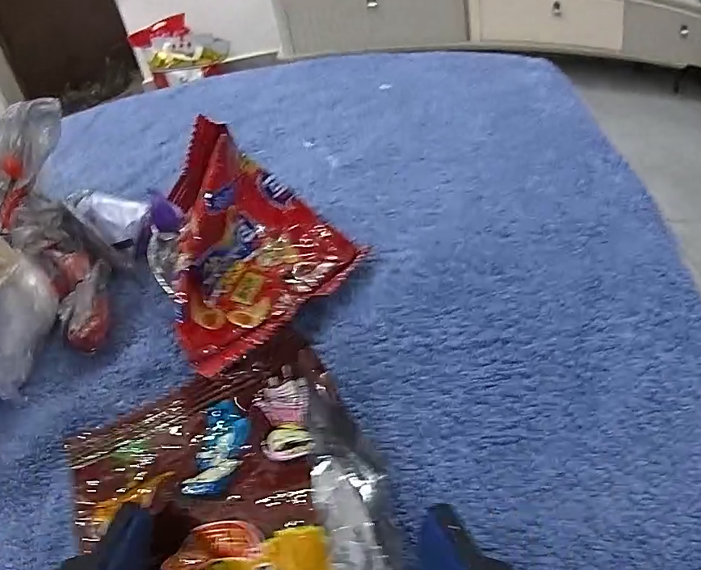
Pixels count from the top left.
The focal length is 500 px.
The depth of the surface at <365, 528> is 11 cm.
From the lens, the surface at <71, 240> is about 20 cm away.
Depth-wise, the surface at <290, 57> exceeds the surface at <505, 56> by 120 cm.
Of the surface at <294, 303> and the surface at <460, 538>, the one with the larger depth is the surface at <294, 303>.
From the surface at <294, 303> to the surface at <290, 57> it is 161 cm.
